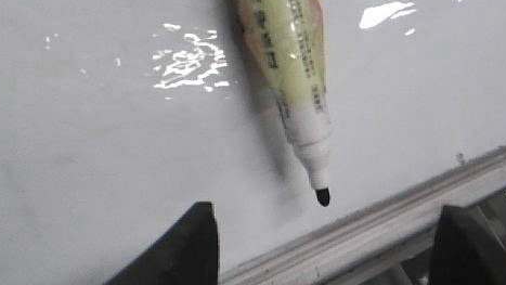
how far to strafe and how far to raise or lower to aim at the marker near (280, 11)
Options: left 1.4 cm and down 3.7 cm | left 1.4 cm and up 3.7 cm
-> left 1.4 cm and up 3.7 cm
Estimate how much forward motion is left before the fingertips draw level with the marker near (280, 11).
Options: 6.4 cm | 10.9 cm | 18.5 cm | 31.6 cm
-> 6.4 cm
